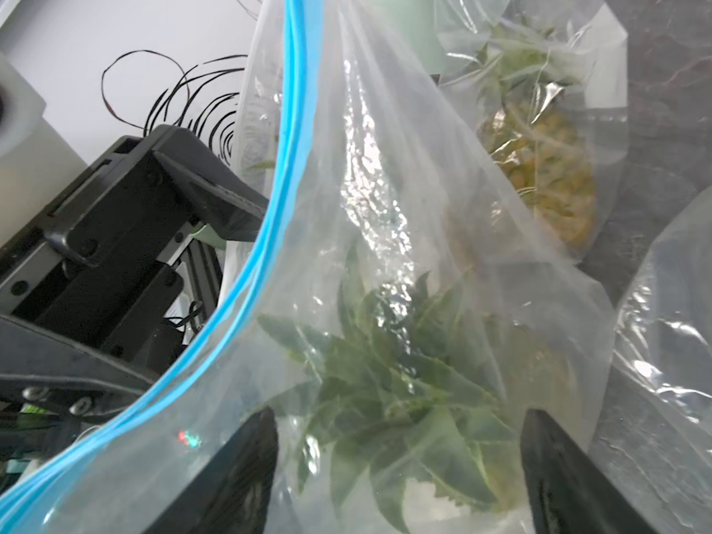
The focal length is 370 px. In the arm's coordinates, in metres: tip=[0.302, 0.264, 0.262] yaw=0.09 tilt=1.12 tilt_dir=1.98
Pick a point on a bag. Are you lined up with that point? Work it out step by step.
Bag: pixel (531, 33)
Where the gripper would land, going straight down: (586, 454)
Gap right in the image ~ 0.046 m (as if seen from straight overhead; perspective puts the point's pixel left of the landing spot)
Gap up in the image ~ 0.256 m
Image right, in the arm's axes = (cos(yaw), sin(yaw)) = (cos(0.09), sin(0.09)) = (0.996, 0.090)
Image up, in the arm's axes = (-sin(yaw), cos(yaw)) = (-0.090, 0.996)
Move = gap right * image right + gap up * image up = 0.046 * (0.996, 0.090) + 0.256 * (-0.090, 0.996) = (0.023, 0.259) m
New position = tip + move = (0.302, 0.264) + (0.023, 0.259) = (0.325, 0.523) m
Distance to move = sqrt(0.023**2 + 0.259**2) = 0.260 m
Lined up (within 0.02 m)? 0.260 >= 0.02, so no
